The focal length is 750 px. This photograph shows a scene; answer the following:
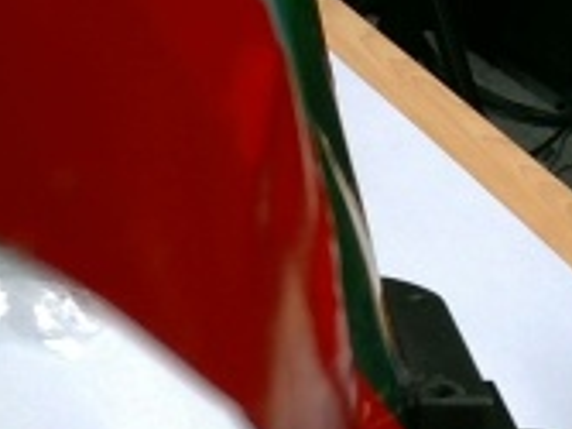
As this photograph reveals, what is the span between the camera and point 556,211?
20.22 inches

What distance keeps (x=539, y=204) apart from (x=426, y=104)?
12.8 cm

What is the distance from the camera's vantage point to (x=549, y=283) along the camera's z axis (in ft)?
1.439

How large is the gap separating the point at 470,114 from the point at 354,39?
13.2 cm

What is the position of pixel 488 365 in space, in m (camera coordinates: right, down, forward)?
(0.109, 0.081, 0.392)

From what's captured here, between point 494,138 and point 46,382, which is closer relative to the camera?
point 46,382

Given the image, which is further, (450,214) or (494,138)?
(494,138)

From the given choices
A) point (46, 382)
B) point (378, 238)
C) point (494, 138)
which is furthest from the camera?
point (494, 138)

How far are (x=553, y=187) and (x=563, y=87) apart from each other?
131.5 cm

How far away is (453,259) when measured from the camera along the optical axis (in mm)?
452

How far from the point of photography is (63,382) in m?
0.373

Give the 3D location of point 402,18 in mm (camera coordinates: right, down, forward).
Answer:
(261, -429, 1693)

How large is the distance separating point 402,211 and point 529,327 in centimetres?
11.3

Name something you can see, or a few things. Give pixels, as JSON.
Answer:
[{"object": "red foil", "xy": [97, 135]}]

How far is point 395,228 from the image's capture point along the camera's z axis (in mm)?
469

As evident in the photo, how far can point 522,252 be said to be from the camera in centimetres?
45.8

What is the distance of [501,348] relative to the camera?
40.2 centimetres

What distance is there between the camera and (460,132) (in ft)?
1.877
